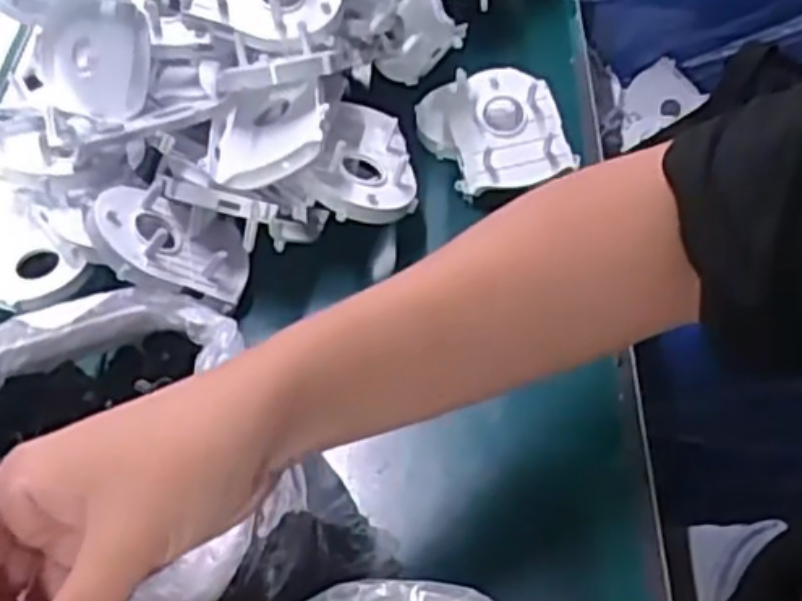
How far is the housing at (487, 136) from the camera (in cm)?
55.0
